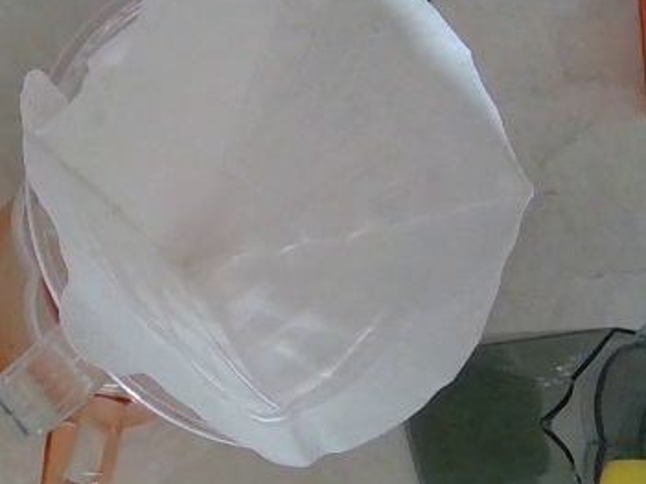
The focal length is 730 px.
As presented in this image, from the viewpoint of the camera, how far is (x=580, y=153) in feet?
1.484

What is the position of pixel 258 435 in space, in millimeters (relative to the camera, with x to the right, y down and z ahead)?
(-12, 35, 131)

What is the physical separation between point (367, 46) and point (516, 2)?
1.068 feet

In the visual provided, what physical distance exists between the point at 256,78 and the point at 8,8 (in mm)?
193

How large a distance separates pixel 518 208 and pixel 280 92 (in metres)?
0.059

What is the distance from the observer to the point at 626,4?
508 mm

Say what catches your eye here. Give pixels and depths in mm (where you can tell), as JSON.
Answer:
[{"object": "coffee filter", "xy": [273, 181], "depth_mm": 180}, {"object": "clear dripper", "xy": [37, 392]}]

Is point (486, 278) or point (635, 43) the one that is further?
point (635, 43)

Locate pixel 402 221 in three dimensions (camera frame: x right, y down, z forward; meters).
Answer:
(0.018, -0.005, 0.176)

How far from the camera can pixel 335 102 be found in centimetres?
17.1

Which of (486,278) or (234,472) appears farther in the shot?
(234,472)

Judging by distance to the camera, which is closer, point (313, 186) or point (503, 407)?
point (313, 186)

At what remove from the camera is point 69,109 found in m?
0.122

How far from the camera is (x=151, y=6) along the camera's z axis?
0.131 meters

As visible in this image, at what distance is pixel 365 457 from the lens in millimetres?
336

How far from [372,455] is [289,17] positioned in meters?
0.234

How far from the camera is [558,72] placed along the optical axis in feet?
1.509

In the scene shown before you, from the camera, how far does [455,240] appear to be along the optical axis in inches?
6.65
